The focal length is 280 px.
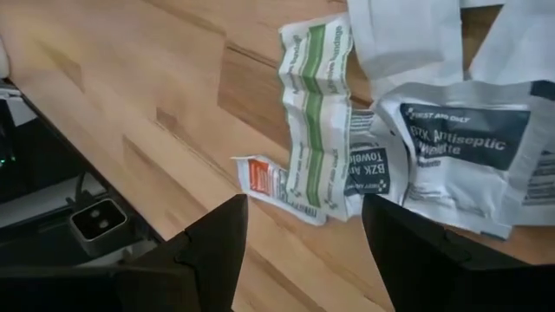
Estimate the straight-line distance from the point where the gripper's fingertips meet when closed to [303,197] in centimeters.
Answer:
3.3

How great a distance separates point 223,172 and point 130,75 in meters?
0.113

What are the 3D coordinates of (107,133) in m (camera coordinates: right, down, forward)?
(-0.179, -0.024, 0.282)

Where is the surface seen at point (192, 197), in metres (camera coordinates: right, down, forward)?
(-0.073, 0.031, 0.220)

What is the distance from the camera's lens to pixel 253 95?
0.145 meters

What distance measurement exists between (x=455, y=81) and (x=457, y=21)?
0.017 m

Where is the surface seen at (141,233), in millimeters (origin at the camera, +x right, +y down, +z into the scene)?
(-158, 84, 307)

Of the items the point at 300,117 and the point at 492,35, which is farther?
the point at 300,117

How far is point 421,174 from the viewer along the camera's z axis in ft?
0.323

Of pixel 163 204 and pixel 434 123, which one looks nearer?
pixel 434 123

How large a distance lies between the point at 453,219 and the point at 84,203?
34.7 centimetres

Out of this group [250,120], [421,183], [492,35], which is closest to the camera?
[492,35]

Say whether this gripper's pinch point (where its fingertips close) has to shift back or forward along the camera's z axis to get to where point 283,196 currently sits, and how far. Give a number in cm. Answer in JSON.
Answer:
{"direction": "forward", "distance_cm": 4.5}

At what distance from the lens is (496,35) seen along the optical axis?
0.250ft

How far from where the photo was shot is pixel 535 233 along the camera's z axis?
0.090m

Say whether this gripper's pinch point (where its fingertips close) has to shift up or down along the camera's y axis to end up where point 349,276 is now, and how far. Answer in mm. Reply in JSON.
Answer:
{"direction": "down", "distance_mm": 44}

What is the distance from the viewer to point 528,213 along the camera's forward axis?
87 millimetres

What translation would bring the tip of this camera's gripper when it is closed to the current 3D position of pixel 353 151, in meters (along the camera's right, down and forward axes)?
(0.018, -0.021, 0.008)

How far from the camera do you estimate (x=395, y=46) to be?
0.094m

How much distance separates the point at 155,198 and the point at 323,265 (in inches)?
7.15

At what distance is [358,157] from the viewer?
117mm

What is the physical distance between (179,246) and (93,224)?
27.9 cm

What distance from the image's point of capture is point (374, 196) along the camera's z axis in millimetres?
102

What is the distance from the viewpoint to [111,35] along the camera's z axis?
213mm

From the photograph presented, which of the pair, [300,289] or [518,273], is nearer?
[518,273]

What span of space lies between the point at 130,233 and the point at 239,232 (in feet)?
0.862

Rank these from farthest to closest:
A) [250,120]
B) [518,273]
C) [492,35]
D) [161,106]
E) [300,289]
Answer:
[161,106] → [300,289] → [250,120] → [492,35] → [518,273]
